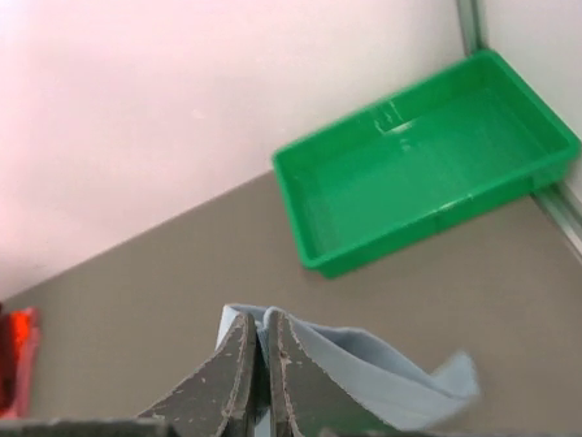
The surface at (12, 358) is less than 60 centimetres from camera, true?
no
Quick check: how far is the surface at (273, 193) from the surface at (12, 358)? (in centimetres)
About 52.8 centimetres.
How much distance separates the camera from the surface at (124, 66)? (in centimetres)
About 71.9 centimetres from the camera.
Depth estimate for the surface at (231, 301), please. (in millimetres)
Close to 766 millimetres.
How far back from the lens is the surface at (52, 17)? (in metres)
About 0.652 metres from the camera.
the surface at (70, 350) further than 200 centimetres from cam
no
